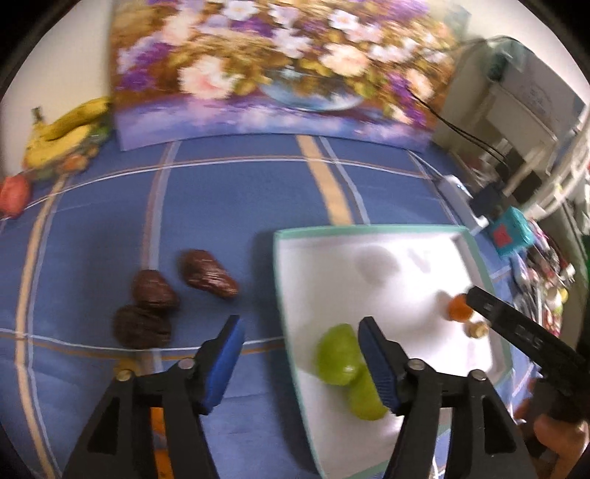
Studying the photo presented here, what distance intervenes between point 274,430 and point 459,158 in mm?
718

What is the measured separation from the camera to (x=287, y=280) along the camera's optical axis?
21.2 centimetres

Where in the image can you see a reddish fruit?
(14, 197)

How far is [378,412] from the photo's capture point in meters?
0.139

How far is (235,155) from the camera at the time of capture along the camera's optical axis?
0.918 feet

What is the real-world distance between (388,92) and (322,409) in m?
0.460

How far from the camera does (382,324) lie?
0.210 metres

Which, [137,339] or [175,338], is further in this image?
[175,338]

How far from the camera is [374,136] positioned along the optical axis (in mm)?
362

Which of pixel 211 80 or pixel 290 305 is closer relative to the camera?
pixel 290 305

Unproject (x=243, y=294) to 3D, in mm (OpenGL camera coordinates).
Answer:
(-49, -32, -198)

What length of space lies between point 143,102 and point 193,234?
0.235 meters

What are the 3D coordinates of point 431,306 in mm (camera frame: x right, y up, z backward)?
(158, -56, -231)

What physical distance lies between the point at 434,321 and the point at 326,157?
270 millimetres

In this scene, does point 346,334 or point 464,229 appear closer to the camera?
point 346,334

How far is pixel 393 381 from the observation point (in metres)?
0.067

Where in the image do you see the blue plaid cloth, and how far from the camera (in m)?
(221, 206), 0.234 m

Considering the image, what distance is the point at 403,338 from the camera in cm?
20.6

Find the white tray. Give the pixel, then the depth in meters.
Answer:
(369, 236), 0.241 meters

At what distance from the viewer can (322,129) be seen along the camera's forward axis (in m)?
0.334
